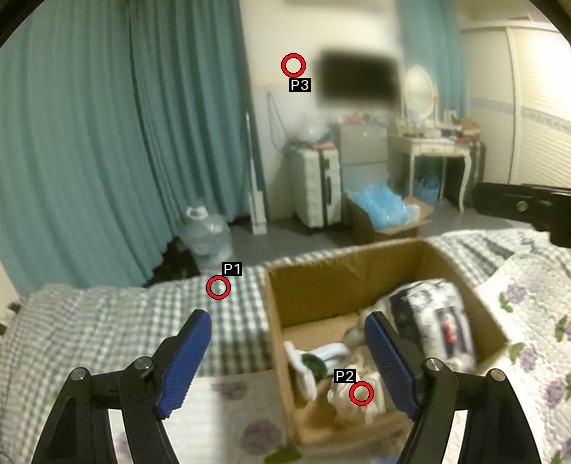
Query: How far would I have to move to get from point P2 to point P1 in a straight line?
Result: roughly 11.1in
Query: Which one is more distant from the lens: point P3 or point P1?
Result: Point P3, I'd say.
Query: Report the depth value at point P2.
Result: About 7.2in from the camera.
